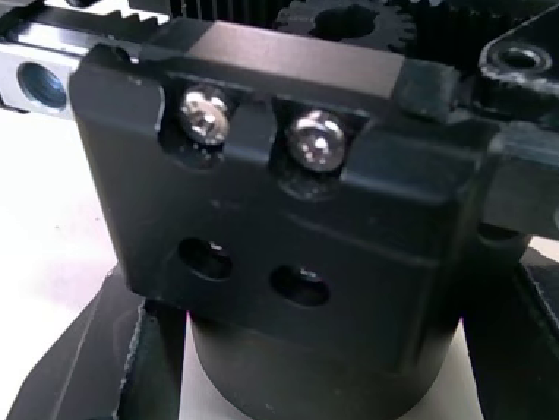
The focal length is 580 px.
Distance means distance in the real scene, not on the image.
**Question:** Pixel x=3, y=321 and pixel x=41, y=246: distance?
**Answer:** approx. 19 millimeters

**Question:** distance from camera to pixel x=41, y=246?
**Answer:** approx. 122 millimeters

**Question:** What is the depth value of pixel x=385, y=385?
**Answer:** approx. 75 millimeters

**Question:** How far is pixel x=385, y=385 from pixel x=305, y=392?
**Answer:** approx. 11 millimeters

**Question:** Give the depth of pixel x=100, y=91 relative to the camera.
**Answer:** approx. 52 millimeters

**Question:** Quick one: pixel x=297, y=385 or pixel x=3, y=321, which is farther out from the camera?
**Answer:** pixel x=3, y=321

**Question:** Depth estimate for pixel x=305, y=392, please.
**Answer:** approx. 77 millimeters

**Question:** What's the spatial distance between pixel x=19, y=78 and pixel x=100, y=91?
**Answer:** approx. 19 millimeters

